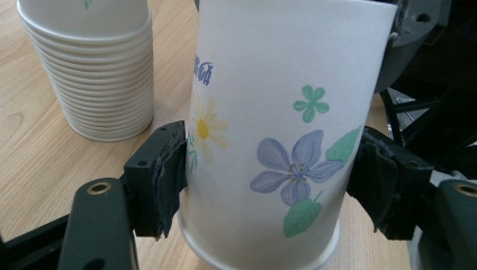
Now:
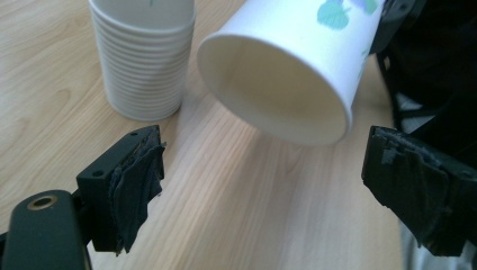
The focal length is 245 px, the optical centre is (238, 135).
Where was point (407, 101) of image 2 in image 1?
[400, 97]
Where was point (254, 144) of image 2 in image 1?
hidden
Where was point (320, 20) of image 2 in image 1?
moved
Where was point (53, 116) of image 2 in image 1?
[1, 145]
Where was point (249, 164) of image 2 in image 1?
hidden
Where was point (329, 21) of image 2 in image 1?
moved
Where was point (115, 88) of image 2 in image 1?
[70, 107]
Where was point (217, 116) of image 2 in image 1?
hidden
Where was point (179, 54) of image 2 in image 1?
[137, 64]
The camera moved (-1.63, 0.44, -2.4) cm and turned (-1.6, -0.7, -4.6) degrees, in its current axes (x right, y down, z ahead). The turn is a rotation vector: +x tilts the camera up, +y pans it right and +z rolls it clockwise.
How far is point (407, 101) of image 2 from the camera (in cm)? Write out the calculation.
In image 1: (400, 97)
Lens distortion: small
Without the rotation = (400, 97) rotated by (1.6, 0.7, 4.6) degrees = (408, 103)
Shift in y = 103 - 101 = 2 px, too small to triangulate
Depth by eye: about 36.1 cm
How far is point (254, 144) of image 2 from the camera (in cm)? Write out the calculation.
In image 1: hidden, so can't triangulate
Depth by eye: about 25.1 cm
